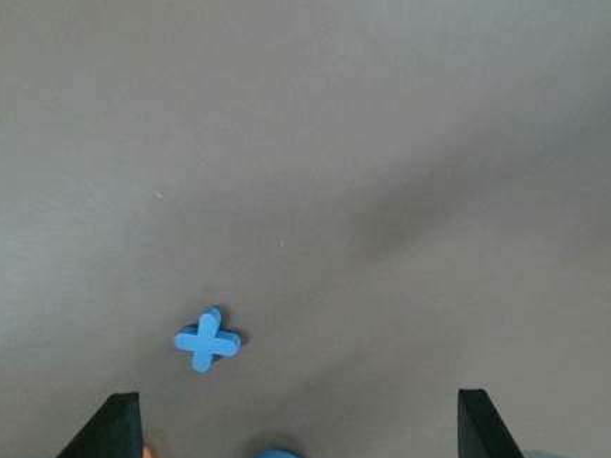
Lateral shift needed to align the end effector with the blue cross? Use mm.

Estimate: 52 mm to the left.

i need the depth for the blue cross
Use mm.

Approximately 258 mm.

